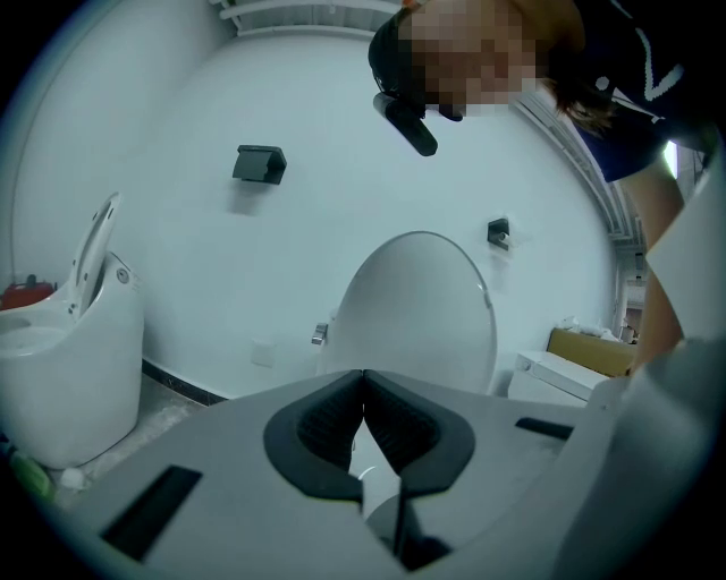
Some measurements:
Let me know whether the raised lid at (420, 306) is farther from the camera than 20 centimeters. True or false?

true

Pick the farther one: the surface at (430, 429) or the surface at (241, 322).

surface at (241, 322)

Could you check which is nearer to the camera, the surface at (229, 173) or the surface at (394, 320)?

surface at (394, 320)

